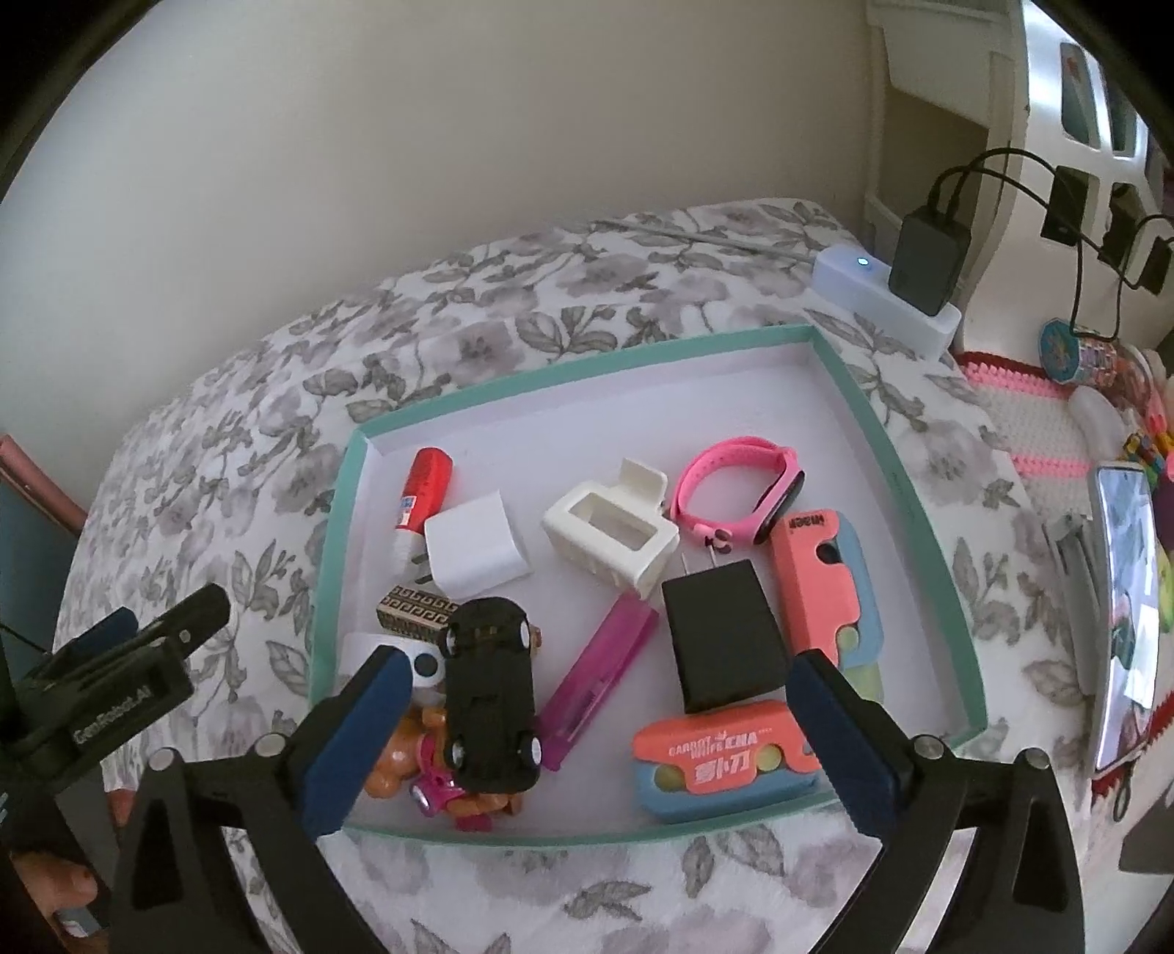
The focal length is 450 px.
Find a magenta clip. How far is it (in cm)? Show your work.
Position in the image: (602, 674)
Edges: (571, 668), (609, 695)
Apparent size = √((609 - 571)² + (695 - 668)²) = 47 px
Physical size ≈ 1.9 cm
Depth = focal length × physical size / apparent size = 450 × 1.9 / 47 = 18.2 cm
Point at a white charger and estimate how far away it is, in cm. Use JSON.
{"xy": [477, 553], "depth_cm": 19.4}
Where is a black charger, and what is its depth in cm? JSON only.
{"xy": [723, 632], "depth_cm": 15.6}
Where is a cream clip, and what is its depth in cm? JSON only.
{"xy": [613, 534], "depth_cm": 19.4}
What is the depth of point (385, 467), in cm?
26.8
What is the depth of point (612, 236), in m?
0.37
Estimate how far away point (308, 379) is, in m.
0.33
